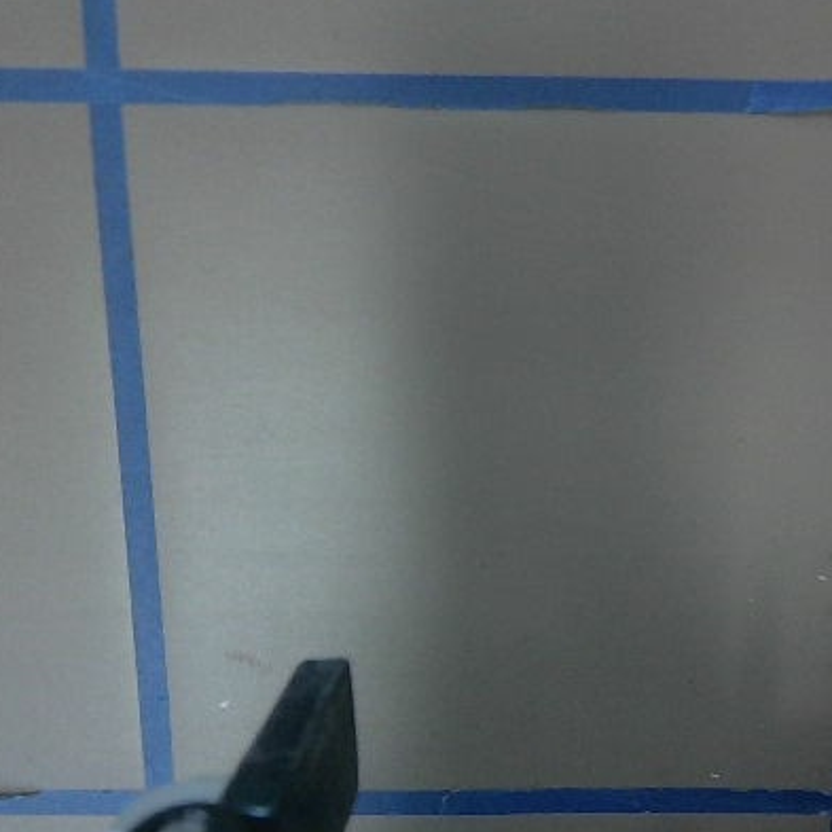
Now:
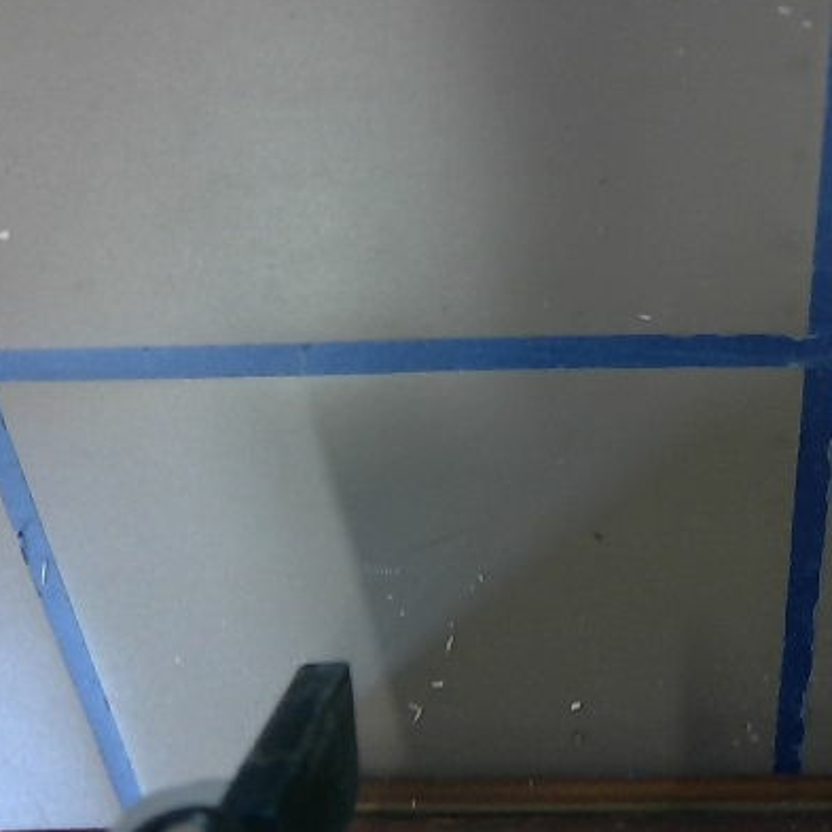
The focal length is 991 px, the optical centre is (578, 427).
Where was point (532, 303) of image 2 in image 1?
[631, 763]
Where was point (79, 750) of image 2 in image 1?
out of view
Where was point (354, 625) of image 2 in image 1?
out of view
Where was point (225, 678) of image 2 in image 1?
out of view
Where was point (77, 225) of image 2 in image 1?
hidden
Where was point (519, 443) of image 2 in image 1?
out of view
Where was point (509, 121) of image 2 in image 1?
[627, 637]
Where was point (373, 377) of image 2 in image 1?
[499, 816]
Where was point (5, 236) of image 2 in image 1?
[226, 702]
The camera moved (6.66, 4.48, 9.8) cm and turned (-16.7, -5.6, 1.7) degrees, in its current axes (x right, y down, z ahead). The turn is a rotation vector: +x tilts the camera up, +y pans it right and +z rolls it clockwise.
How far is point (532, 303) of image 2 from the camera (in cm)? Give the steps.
Same point in image 1: (631, 763)
Lens distortion: small
Without the rotation = (631, 763) rotated by (16.7, 5.6, -1.7) degrees = (730, 461)
Shift in x = 730 - 532 = 198 px
Pixels from centre = 730 - 578 = 152 px
Depth = (focal length * move right - pixels from centre * move ahead) / shift = (991 * 6.66 - 152 * 9.8) / 198 = (6600.06 - 1489.6) / 198 = 5110.46 / 198 = 25.8 cm
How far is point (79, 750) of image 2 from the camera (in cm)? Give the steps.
Same point in image 1: out of view, so can't triangulate
Depth by eye ≈ 35.0 cm
